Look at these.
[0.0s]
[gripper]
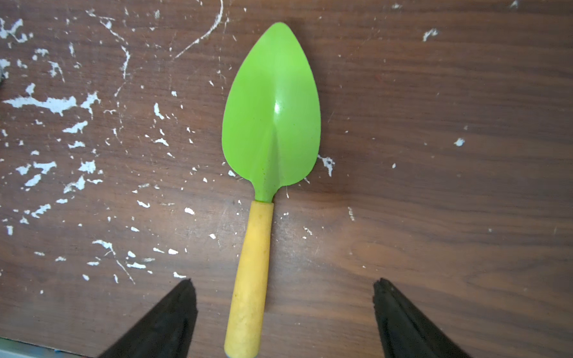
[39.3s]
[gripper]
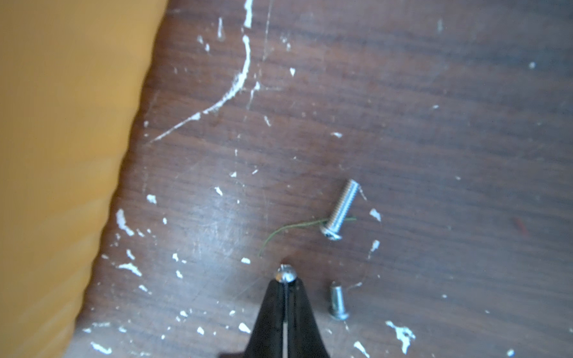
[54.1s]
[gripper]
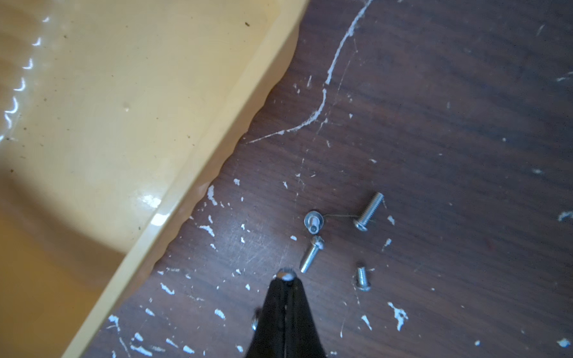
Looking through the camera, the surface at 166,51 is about 12.8 centimetres away.
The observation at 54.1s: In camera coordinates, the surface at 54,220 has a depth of 15.0 centimetres.
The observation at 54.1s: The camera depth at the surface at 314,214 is 13.5 centimetres.
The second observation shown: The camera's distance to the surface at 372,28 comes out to 7.6 centimetres.
